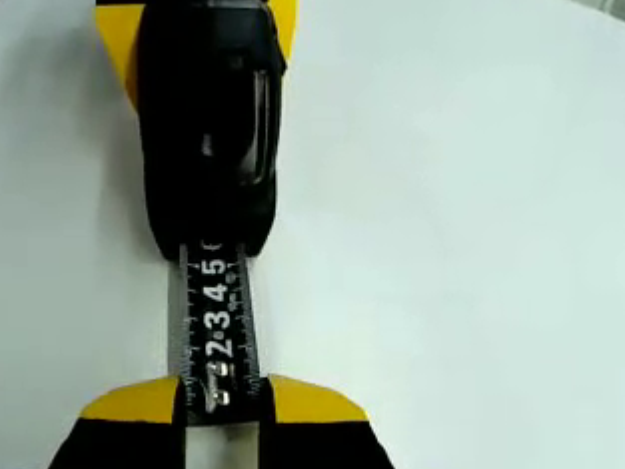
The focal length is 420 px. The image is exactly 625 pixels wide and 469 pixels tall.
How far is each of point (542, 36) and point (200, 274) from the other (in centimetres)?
44.0

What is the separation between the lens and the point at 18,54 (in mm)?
225

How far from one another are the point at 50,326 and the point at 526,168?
0.257m

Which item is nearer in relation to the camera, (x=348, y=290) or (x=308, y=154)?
(x=348, y=290)

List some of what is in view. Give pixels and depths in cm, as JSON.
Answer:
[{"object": "blade", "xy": [216, 322], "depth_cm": 13.3}]

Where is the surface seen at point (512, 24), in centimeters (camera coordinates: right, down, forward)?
(22.9, -21.1, 38.4)

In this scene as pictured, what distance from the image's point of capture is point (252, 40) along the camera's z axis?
0.126m

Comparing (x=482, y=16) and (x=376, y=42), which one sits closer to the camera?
(x=376, y=42)

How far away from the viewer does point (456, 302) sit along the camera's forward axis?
0.556ft

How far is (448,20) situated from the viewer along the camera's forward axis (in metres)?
0.351

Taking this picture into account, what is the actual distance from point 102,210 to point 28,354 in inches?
2.83

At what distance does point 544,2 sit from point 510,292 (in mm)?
515

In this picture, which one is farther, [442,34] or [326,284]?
[442,34]

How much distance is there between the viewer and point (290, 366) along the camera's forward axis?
143mm

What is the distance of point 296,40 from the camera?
283 mm

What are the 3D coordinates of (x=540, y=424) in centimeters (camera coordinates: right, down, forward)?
(9.3, 7.7, 13.8)

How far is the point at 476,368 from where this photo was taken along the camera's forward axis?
151 mm

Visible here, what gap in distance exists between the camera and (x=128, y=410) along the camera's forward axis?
8.3 cm
